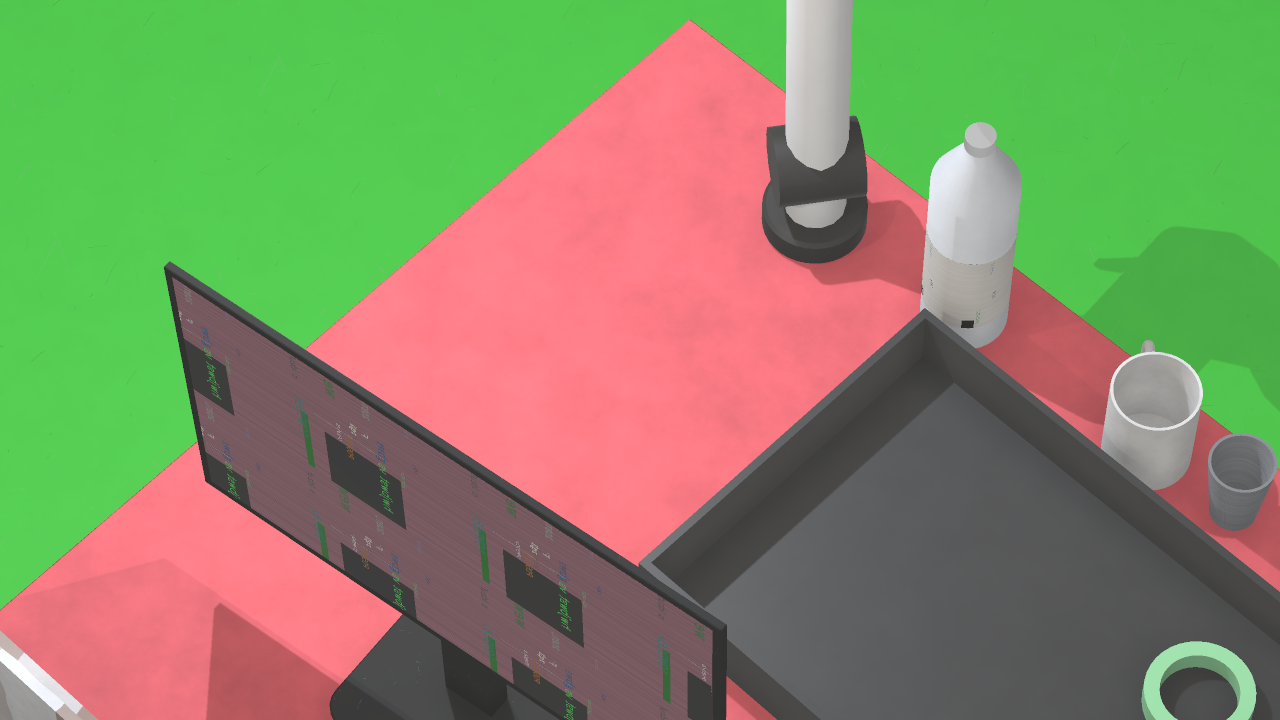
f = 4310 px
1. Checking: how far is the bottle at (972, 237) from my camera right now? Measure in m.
4.13m
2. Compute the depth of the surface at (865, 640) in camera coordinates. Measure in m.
4.13m
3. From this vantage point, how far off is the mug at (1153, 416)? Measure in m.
4.25m
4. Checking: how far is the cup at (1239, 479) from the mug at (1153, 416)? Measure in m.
0.11m
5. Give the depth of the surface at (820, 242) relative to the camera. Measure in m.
4.33m
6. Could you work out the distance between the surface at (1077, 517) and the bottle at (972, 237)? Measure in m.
0.30m
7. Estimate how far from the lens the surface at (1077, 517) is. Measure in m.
4.19m
